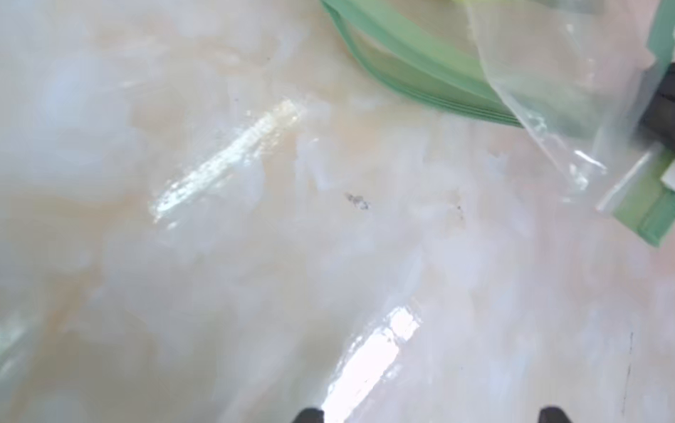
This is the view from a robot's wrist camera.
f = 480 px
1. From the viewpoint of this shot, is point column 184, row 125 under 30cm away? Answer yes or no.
yes
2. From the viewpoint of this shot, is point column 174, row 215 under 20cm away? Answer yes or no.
yes
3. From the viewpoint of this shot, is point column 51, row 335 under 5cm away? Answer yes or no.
no
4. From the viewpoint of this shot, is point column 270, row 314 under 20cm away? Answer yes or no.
yes
